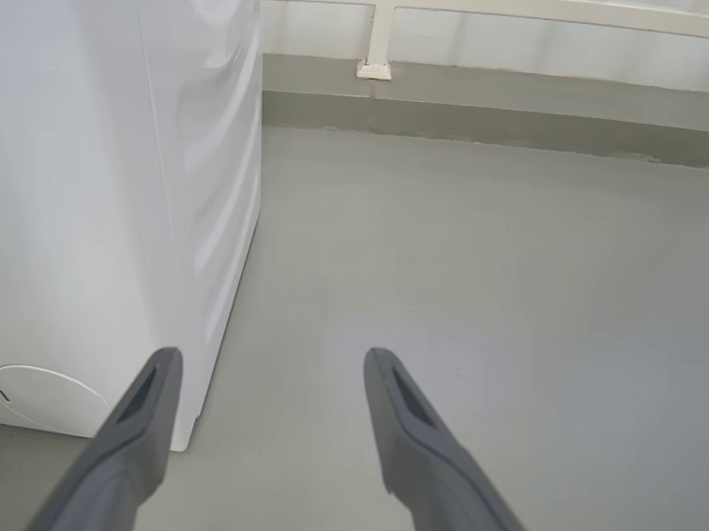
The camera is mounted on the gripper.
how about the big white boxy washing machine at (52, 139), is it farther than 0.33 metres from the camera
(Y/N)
N
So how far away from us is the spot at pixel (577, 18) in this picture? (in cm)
Estimated at 92.4 centimetres.
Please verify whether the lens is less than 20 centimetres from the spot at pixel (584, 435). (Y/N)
N
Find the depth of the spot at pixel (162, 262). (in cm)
Maybe 26.3 centimetres.
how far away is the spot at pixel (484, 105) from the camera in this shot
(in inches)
Its depth is about 37.7 inches.
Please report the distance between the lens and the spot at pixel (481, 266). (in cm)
Roughly 67.9 centimetres.
